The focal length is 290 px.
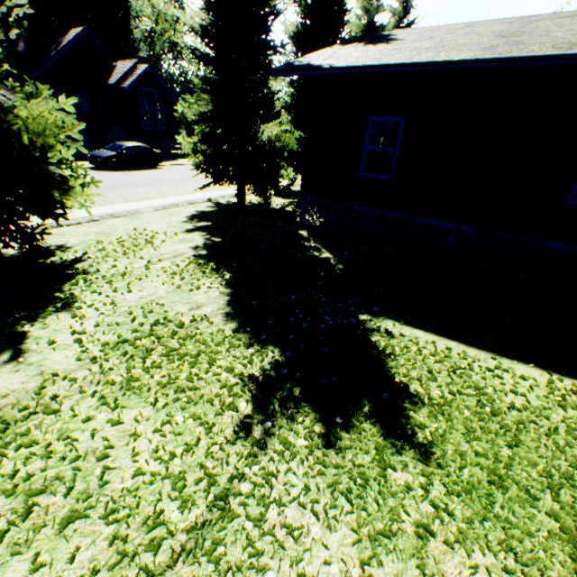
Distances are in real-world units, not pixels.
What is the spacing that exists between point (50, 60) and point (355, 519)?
37.4 metres

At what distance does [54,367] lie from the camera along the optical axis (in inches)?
152

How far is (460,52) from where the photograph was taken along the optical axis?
6266 millimetres

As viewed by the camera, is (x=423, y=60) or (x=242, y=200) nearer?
(x=423, y=60)

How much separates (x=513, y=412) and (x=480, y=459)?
106 cm

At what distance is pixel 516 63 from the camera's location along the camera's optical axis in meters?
5.40

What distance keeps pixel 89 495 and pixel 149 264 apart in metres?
5.20

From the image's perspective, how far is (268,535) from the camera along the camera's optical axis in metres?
2.39

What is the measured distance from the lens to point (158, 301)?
536 cm

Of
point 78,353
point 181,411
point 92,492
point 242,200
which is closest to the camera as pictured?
point 92,492

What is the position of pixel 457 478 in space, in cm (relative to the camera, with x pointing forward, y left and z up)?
(289, -169, -190)

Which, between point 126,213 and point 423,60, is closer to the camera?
point 423,60

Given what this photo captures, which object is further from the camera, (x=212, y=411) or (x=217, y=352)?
(x=217, y=352)

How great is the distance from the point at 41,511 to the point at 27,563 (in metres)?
0.36

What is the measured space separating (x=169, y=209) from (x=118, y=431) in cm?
1006

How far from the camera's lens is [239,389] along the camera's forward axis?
3.74 metres

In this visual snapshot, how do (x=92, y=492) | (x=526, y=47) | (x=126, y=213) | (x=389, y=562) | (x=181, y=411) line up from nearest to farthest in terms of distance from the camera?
(x=389, y=562) < (x=92, y=492) < (x=181, y=411) < (x=526, y=47) < (x=126, y=213)

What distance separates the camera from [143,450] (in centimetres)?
291

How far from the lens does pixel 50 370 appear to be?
3801 millimetres

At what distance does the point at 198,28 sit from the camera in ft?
30.9

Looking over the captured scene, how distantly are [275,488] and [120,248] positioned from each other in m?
7.20

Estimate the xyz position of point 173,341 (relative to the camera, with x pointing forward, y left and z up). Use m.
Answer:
(4.48, 1.79, -0.82)

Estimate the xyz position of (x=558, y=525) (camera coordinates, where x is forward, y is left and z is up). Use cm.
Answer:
(257, -240, -211)
